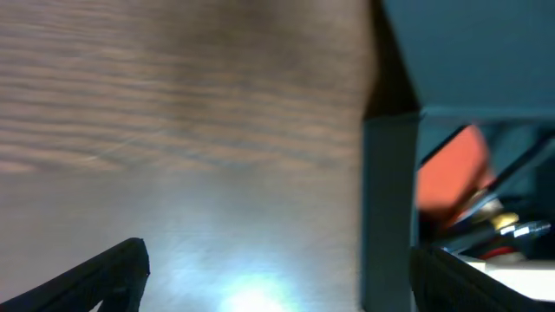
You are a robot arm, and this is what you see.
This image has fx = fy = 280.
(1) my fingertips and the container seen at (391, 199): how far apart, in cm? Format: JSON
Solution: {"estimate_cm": 14.5}
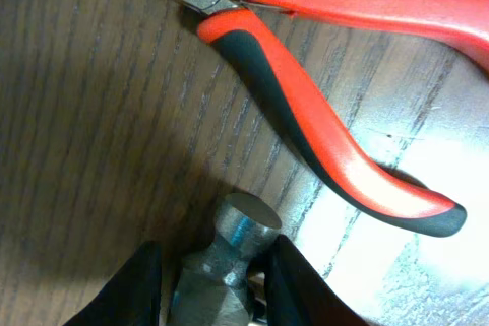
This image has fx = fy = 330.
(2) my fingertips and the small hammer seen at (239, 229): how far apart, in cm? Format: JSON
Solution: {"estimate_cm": 2.3}
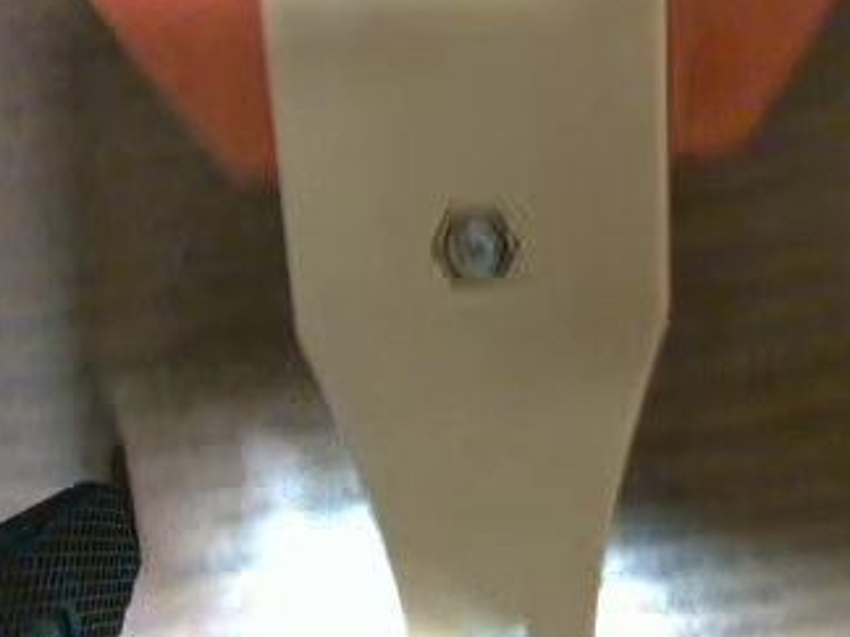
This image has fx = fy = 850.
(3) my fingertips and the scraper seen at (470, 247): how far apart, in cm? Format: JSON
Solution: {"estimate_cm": 4.0}
